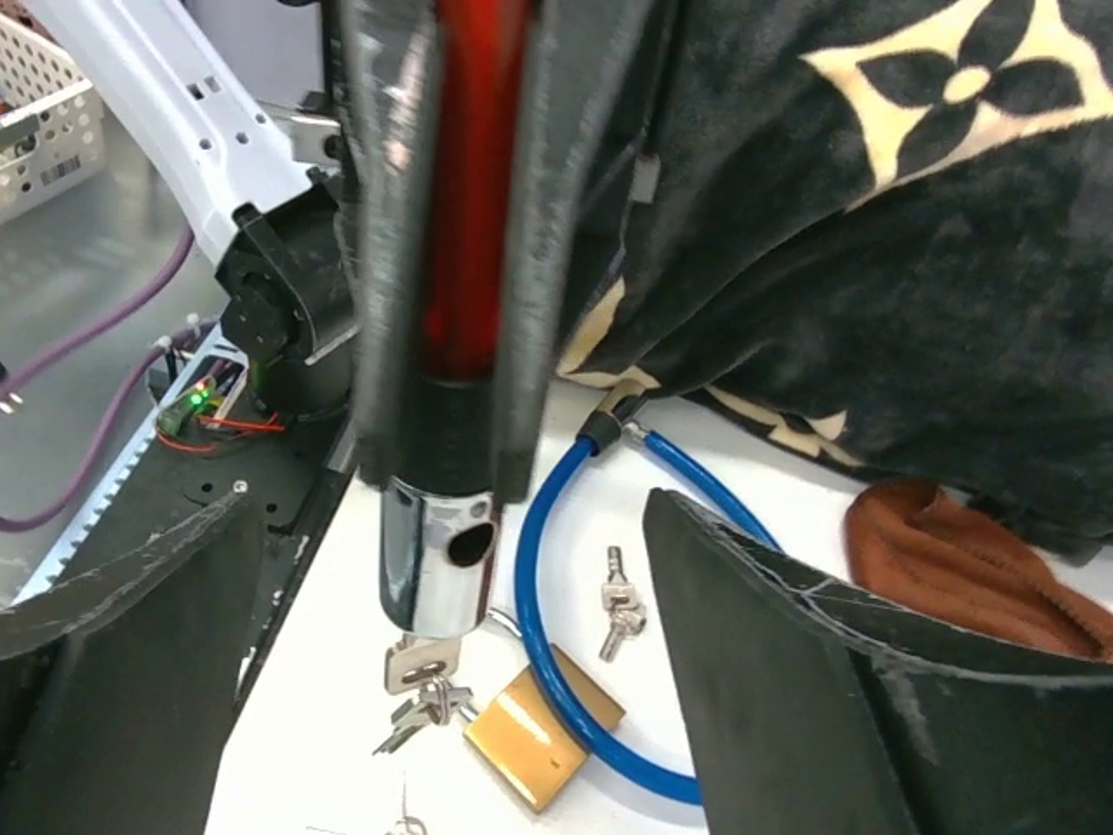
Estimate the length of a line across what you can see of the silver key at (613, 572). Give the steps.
Physical size ~ 3.6 cm
Edges: (608, 549), (622, 608)
Size in the image = sqrt((622 - 608)**2 + (608 - 549)**2) = 61 px
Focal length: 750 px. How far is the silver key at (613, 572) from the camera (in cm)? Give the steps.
Distance from the camera = focal length * physical size / size in the image = 750 * 3.6 / 61 = 44.3 cm
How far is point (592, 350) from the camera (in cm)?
46.1
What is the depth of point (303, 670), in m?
0.382
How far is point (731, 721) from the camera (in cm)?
10.1
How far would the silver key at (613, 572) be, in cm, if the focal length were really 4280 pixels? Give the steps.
Distance from the camera = focal length * physical size / size in the image = 4280 * 3.6 / 61 = 252.6 cm
